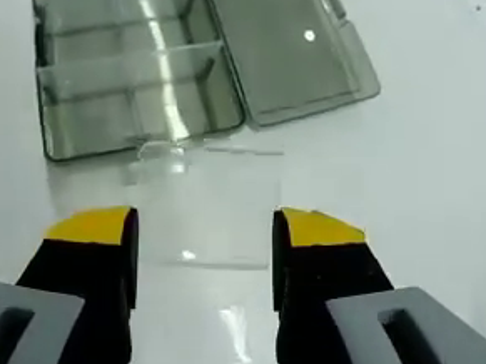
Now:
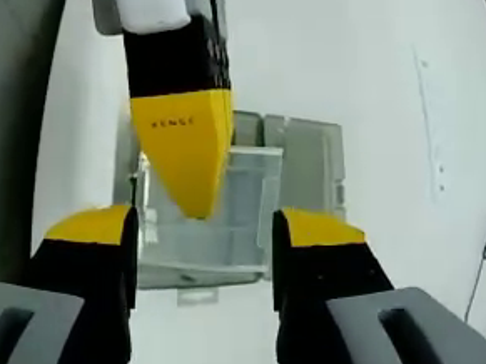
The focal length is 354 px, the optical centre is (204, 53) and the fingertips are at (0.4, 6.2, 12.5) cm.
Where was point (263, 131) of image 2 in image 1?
out of view
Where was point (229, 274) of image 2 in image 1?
[207, 129]
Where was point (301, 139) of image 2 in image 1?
out of view
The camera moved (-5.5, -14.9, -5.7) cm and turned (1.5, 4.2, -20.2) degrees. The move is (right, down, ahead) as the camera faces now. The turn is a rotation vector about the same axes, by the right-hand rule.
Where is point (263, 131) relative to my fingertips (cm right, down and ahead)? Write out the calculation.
Same point in image 1: out of view, so can't triangulate
Estimated depth ≈ 32.0 cm
Right of the camera ≈ 5.4 cm
Down from the camera ≈ 7.2 cm
Offset = (right, down, depth) - fingertips = (5.4, 7.2, 32.0) - (0.4, 6.2, 12.5) = (5.0, 1.0, 19.5) cm
Between the fingers? no
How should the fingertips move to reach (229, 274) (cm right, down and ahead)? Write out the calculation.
Same point in image 1: (207, 129)
Lens distortion: too large to triangulate
Estimated depth ≈ 26.9 cm
Right of the camera ≈ 2.2 cm
Down from the camera ≈ 19.7 cm
Offset = (right, down, depth) - fingertips = (2.2, 19.7, 26.9) - (0.4, 6.2, 12.5) = (1.8, 13.5, 14.4) cm
Between the fingers? no
